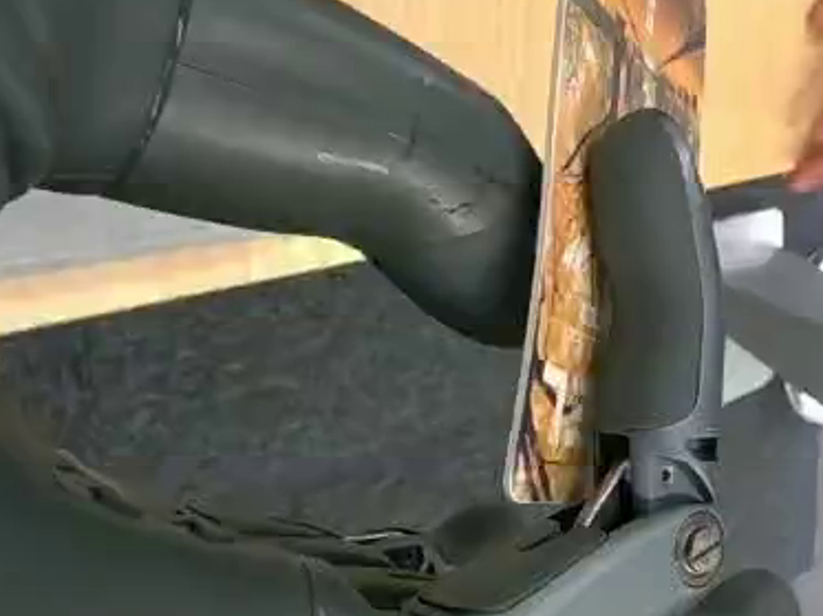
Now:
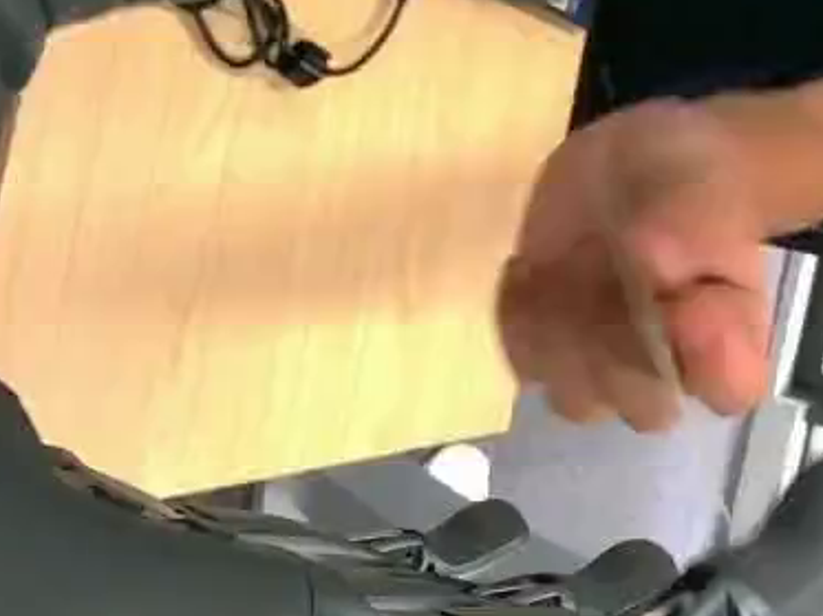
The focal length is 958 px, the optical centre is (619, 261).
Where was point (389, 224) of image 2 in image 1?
out of view
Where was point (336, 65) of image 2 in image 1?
out of view
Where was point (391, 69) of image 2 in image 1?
out of view
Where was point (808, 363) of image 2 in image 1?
out of view
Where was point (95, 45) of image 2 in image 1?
out of view
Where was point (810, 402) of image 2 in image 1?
out of view
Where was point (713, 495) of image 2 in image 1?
out of view
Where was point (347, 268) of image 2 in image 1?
out of view
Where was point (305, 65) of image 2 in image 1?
out of view
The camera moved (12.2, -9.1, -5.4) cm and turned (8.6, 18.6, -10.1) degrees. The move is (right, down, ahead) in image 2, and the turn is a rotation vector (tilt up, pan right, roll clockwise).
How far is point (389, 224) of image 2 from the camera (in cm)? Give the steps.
In image 1: out of view, so can't triangulate
Depth by eye ≈ 56.9 cm
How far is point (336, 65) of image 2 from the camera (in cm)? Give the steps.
In image 1: out of view, so can't triangulate
Depth by eye ≈ 50.7 cm
